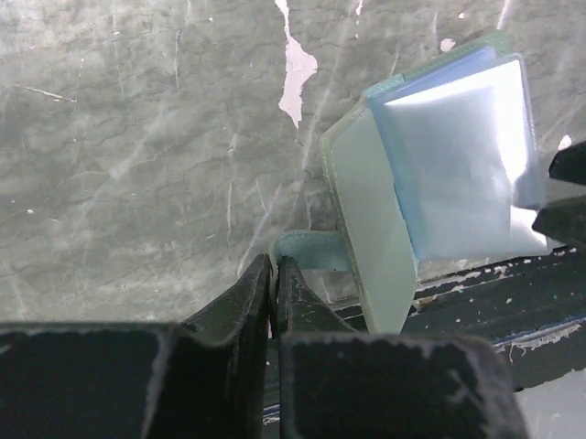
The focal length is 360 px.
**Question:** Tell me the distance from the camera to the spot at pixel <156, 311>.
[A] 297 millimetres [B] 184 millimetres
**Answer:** B

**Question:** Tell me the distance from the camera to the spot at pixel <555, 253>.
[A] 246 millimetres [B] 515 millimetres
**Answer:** A

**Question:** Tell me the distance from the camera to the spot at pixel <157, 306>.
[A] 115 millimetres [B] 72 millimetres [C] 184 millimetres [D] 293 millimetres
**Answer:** C

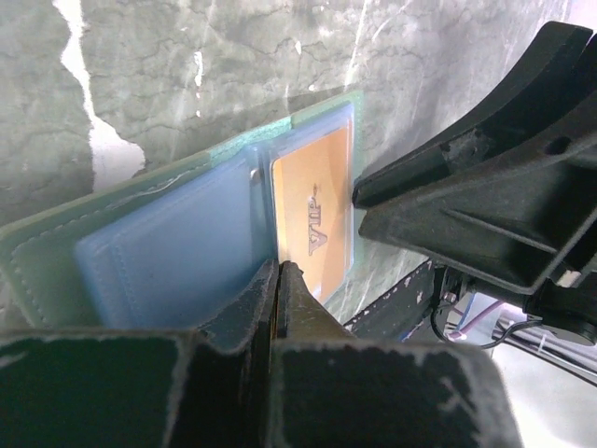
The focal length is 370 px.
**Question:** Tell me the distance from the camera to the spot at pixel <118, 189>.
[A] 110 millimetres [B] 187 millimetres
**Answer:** A

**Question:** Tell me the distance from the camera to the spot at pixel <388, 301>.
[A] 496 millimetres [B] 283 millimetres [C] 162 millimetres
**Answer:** B

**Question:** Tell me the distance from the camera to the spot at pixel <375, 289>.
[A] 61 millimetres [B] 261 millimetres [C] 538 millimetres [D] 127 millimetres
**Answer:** B

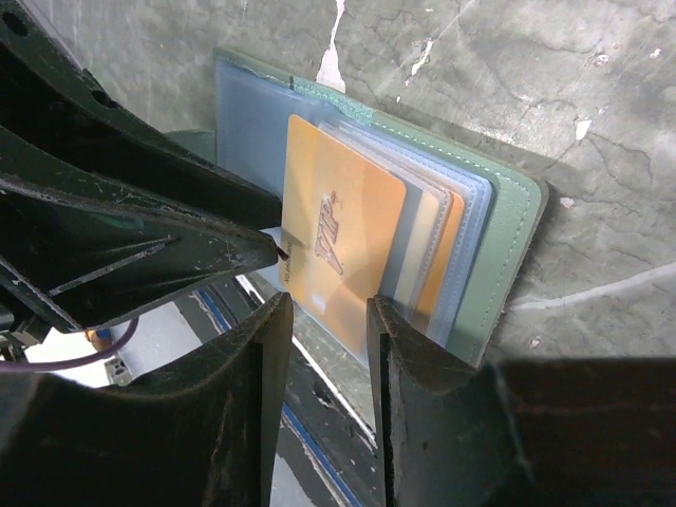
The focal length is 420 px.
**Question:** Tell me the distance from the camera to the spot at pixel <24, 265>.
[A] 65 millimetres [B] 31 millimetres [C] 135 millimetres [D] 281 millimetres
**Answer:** C

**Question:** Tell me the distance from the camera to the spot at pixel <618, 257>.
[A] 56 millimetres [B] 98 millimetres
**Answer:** B

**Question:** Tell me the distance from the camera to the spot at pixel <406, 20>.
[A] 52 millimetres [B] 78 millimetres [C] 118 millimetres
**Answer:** C

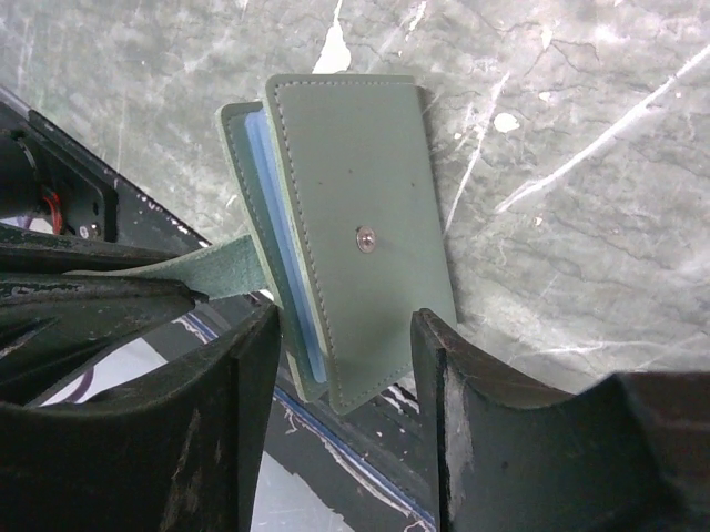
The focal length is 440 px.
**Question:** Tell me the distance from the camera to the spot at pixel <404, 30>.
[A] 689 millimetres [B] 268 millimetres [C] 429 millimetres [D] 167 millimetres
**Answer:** D

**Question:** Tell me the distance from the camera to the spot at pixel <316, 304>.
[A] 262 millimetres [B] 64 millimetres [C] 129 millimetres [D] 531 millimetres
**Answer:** C

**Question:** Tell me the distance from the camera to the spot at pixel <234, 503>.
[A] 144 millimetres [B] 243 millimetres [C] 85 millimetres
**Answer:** C

